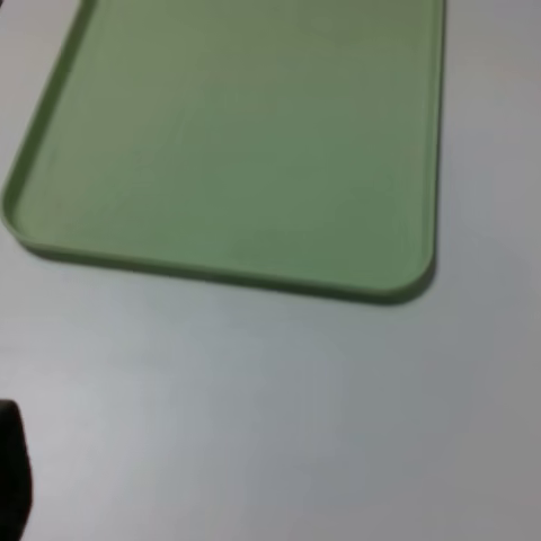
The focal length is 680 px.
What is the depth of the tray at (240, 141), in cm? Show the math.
Real size ≈ 26.9 cm
Edges: (26, 137), (436, 152)
Size in pixels = √((436 − 26)² + (152 − 137)²) = 410 px
Distance = focal length × real size ÷ size in pixels = 680 × 26.9 ÷ 410 = 44.6 cm
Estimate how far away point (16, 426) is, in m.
0.120
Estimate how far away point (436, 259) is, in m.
0.418
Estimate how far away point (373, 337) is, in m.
0.391
